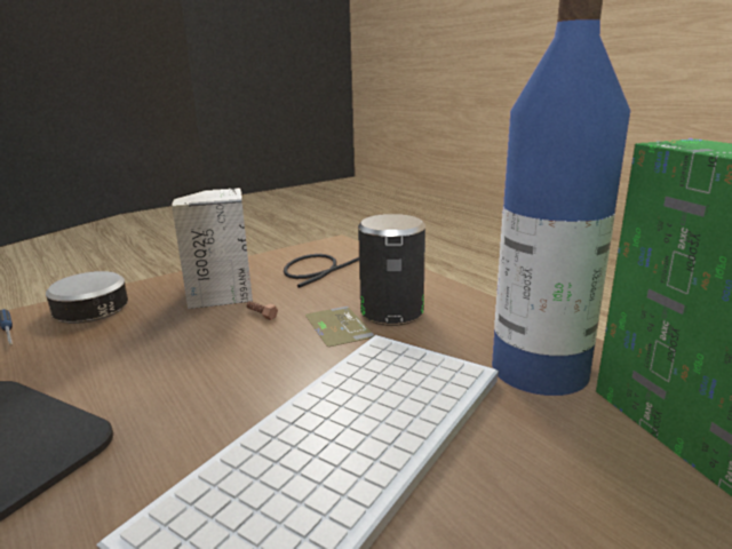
Measured from the camera, the farther of the keyboard seen at (321, 459) and the surface at (280, 519) is the keyboard seen at (321, 459).
In this photo, of the card seen at (339, 326) and the bottle seen at (559, 208), the one closer to the camera is the bottle.
The 3D distance between the can seen at (391, 269) and the bottle seen at (559, 208) comes to 8.0 in.
The keyboard seen at (321, 459) lies at a distance from the surface at (272, 317) of about 10.5 in.
The range from the camera to the surface at (622, 488) is 13.9 in.
